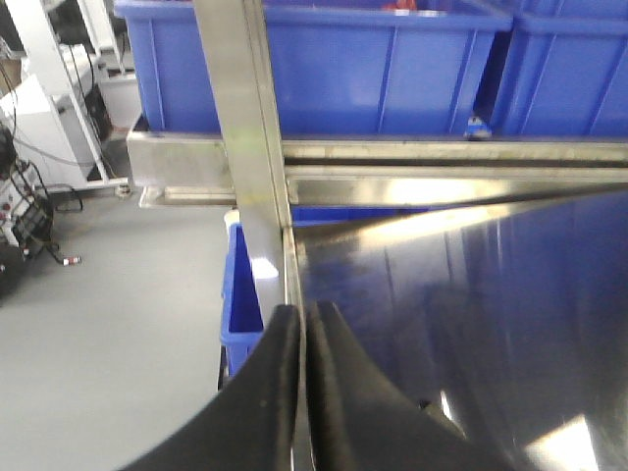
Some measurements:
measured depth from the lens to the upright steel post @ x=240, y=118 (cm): 54
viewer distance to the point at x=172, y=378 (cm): 140
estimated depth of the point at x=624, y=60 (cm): 62
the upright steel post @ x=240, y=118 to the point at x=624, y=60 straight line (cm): 49
